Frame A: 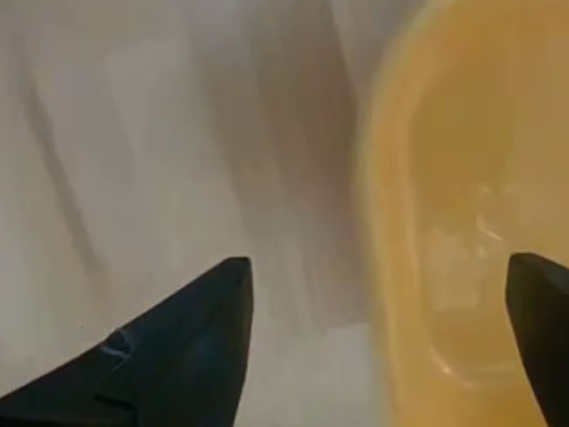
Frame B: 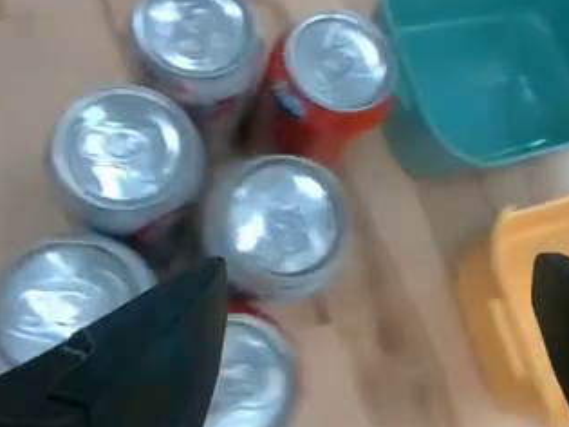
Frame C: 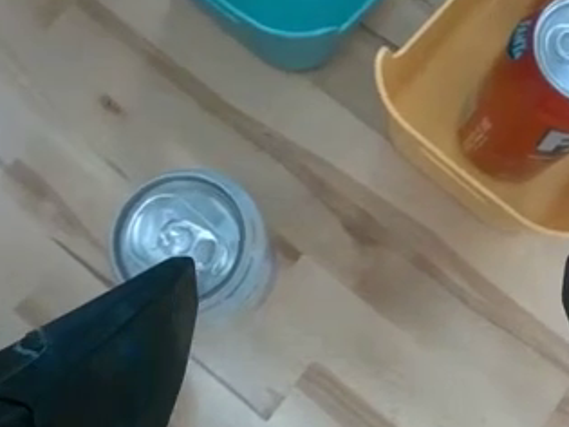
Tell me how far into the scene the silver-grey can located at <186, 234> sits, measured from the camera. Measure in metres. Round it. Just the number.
0.24
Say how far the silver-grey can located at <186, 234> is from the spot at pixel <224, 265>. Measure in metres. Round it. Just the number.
0.02
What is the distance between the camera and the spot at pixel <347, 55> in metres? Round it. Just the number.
0.38
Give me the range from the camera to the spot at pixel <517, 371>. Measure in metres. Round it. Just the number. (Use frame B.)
0.33
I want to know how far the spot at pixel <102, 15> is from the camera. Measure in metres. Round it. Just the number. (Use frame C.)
0.39
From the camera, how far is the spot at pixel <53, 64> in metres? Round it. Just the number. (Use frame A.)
0.18
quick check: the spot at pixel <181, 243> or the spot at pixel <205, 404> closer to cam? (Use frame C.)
spot at pixel <181, 243>
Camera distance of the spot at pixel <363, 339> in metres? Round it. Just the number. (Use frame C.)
0.35
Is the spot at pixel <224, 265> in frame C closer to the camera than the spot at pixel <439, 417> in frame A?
No.
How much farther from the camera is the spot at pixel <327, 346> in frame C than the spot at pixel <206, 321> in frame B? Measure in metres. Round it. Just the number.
0.25
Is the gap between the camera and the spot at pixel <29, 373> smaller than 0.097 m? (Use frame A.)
No.
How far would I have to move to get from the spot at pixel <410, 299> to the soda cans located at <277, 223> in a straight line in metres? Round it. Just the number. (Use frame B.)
0.17
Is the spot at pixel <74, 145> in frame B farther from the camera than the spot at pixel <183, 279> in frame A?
Yes.
